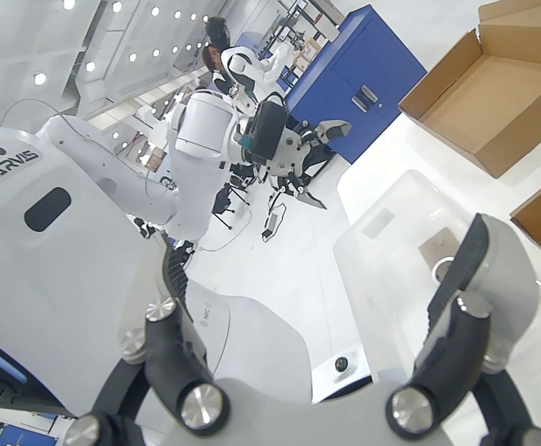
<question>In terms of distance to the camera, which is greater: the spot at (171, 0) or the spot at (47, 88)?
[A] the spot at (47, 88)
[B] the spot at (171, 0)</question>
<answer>[B] the spot at (171, 0)</answer>
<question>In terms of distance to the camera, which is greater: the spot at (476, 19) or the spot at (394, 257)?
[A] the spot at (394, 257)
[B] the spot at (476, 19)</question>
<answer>[B] the spot at (476, 19)</answer>
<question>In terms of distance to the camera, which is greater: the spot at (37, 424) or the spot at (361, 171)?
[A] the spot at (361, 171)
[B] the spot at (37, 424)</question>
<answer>[B] the spot at (37, 424)</answer>
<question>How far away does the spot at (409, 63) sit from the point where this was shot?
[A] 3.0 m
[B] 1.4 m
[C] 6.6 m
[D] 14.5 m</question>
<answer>[B] 1.4 m</answer>
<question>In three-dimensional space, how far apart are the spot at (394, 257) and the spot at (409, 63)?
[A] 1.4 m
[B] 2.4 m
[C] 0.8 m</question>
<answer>[A] 1.4 m</answer>
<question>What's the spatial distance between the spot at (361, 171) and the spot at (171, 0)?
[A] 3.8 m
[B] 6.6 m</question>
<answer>[B] 6.6 m</answer>
